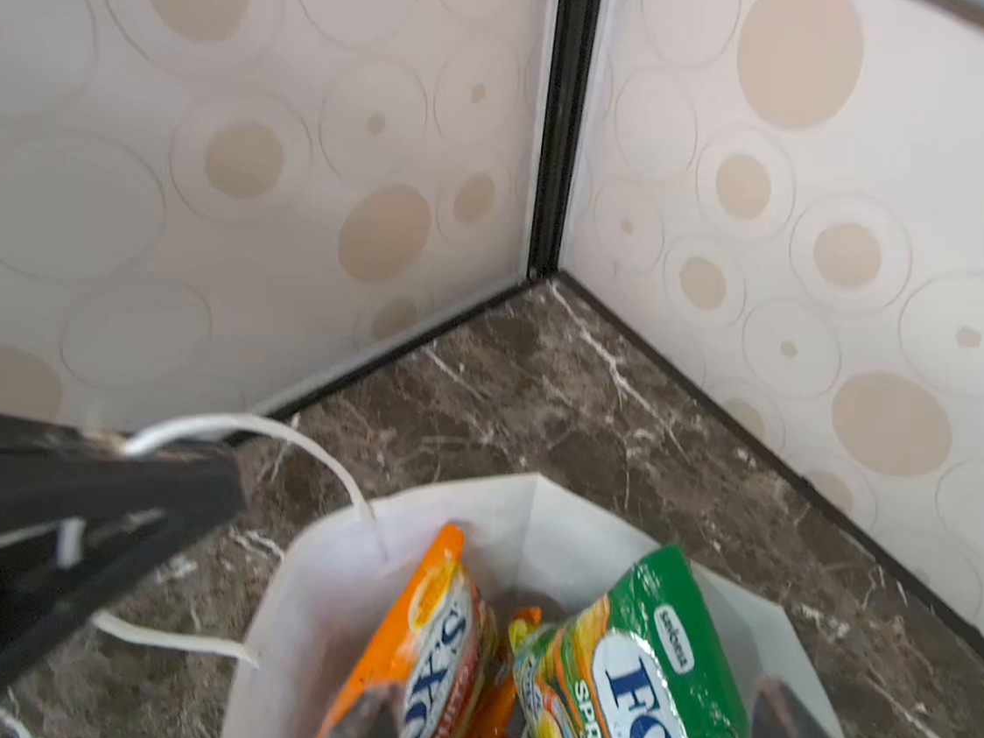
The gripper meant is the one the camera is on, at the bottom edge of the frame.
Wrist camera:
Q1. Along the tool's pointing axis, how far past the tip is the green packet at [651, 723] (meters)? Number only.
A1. 0.082

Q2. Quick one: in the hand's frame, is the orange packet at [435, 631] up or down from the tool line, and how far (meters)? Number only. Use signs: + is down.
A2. +0.109

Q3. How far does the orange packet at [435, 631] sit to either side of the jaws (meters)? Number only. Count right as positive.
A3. -0.055

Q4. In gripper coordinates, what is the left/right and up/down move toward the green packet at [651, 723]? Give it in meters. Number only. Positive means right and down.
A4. (+0.031, +0.121)

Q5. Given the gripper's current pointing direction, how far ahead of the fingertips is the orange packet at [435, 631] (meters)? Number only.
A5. 0.112

